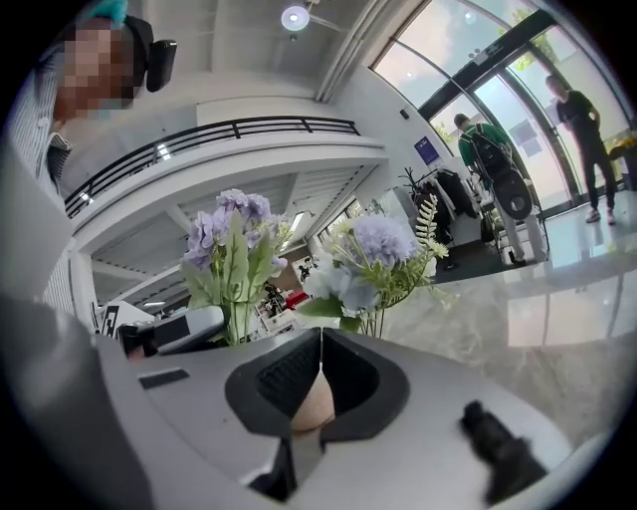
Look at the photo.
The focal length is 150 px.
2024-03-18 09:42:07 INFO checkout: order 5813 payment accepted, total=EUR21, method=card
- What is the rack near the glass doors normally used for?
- It is used for hanging up clothes.
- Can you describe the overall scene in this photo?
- The photo shows a bright, modern indoor space with a curved upper balcony, a shiny floor and tall glass doors. Artificial-looking purple and white flowers stand just beyond the gripper. Two people are near the doors, and another person with a blurred face is close to the camera on the left.
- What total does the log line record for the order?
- EUR21
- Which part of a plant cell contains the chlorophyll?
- The chloroplasts
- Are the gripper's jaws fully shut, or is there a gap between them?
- There is a gap between the jaws, so the gripper is at least partly open.
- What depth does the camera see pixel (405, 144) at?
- about 2.36 metres
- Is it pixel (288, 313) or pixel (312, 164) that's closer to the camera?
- pixel (312, 164)
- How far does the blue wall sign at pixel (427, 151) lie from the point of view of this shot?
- about 2.10 metres
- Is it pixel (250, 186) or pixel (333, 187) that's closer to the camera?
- pixel (250, 186)
